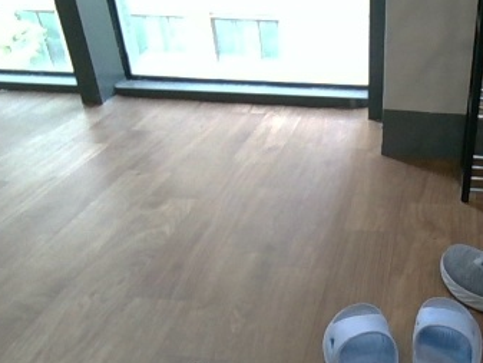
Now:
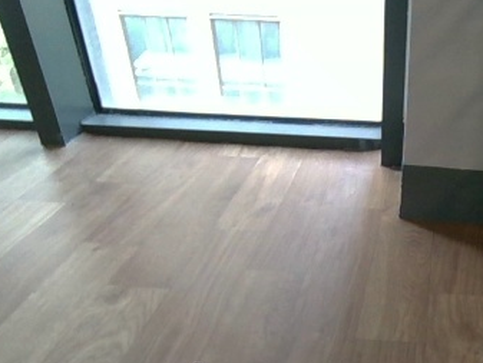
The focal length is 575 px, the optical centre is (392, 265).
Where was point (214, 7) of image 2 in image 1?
[213, 6]
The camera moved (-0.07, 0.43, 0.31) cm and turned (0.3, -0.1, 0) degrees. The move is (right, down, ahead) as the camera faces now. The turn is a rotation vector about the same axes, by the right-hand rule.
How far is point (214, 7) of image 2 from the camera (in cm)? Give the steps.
Same point in image 1: (213, 6)
Lens distortion: small
Without the rotation = (213, 6) rotated by (-0.3, 0.1, 0) degrees = (215, 10)
Shift in y = 10 − 7 = 3 px, too small to triangulate
Estimated depth ≈ 153.4 cm
